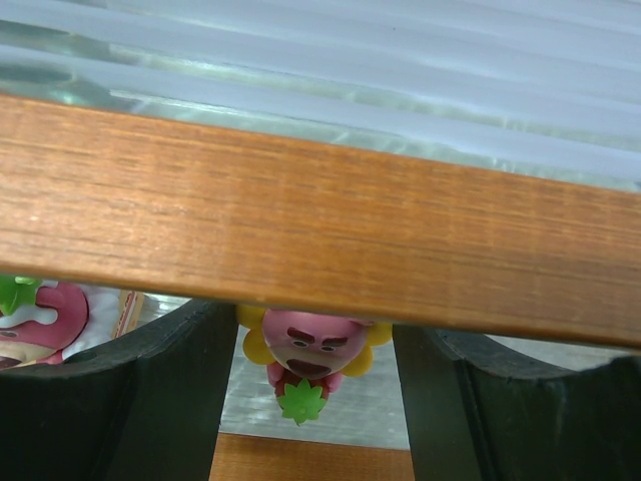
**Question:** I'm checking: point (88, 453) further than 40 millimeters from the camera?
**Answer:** Yes

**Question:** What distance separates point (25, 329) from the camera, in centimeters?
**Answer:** 11.9 centimeters

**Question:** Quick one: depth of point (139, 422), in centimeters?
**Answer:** 7.0 centimeters

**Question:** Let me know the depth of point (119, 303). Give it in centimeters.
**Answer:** 15.1 centimeters

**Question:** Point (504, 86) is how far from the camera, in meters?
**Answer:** 0.361 meters

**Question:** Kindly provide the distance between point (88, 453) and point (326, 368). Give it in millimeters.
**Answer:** 80 millimeters

